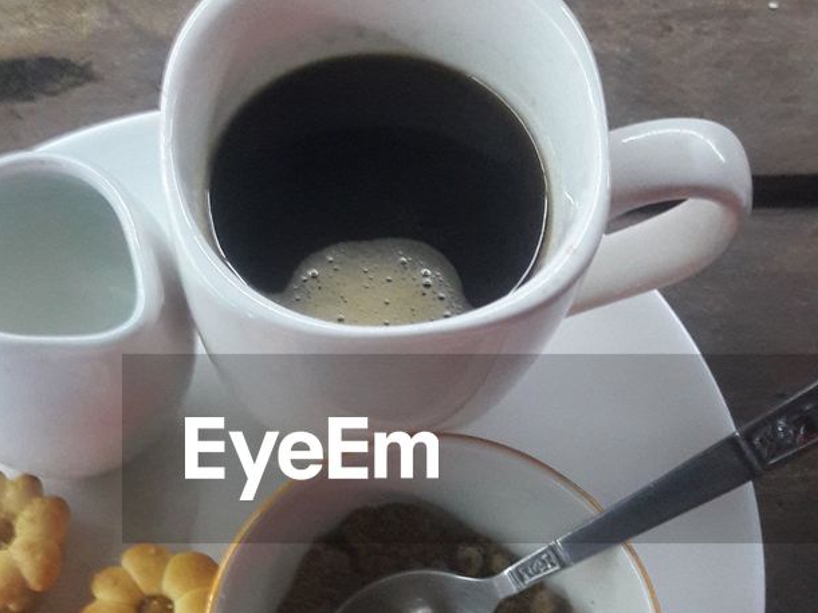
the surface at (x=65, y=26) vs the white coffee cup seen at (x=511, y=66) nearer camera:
white coffee cup seen at (x=511, y=66)
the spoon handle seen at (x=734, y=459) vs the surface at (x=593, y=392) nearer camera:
spoon handle seen at (x=734, y=459)
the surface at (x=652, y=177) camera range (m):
0.368
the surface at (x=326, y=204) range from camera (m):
0.412
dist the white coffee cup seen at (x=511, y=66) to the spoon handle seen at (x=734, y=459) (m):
0.096
